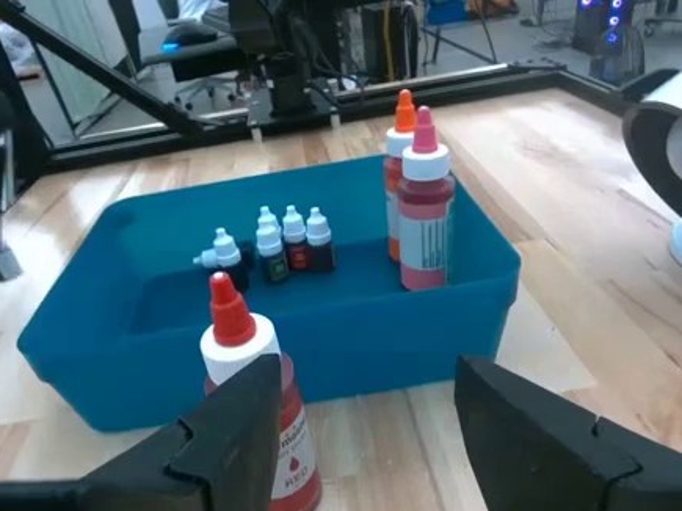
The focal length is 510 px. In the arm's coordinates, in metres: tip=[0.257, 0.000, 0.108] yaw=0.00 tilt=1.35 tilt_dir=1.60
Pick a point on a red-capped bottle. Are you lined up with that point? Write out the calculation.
Red-capped bottle: pixel (295, 461)
Going straight down, the gripper lands: below the picture
Offset right in the picture ≈ -0.031 m
Offset up in the picture ≈ 0.051 m
Picture right, in the arm's axes = (cos(yaw), sin(yaw)) = (cos(0.00), sin(0.00)) = (1.000, 0.000)
Picture up, in the arm's axes = (-sin(yaw), cos(yaw)) = (0.000, 1.000)
Move = offset right × picture right + offset up × picture up = -0.031 × (1.000, 0.000) + 0.051 × (0.000, 1.000) = (-0.031, 0.051) m
Target = tip + move = (0.257, 0.000) + (-0.031, 0.051) = (0.226, 0.051) m
Length of the move = √((-0.031)² + 0.051²) = 0.060 m
Lined up (within 0.02 m)? 0.060 ≥ 0.02, so no
